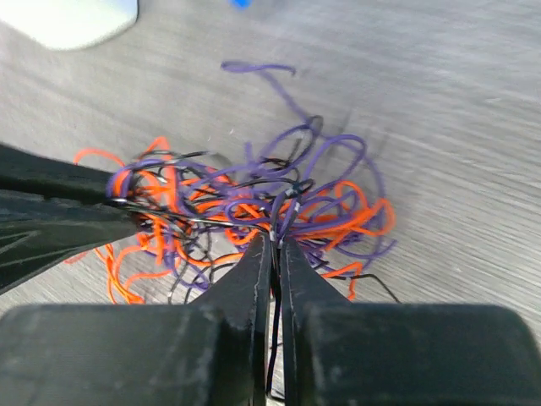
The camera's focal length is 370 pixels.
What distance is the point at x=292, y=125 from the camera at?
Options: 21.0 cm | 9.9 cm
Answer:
21.0 cm
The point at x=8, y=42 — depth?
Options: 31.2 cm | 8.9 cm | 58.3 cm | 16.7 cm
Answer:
31.2 cm
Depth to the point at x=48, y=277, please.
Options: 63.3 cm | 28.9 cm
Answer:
28.9 cm
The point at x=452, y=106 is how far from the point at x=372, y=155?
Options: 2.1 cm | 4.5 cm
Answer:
4.5 cm
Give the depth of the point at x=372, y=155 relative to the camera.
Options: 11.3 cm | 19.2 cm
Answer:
19.2 cm
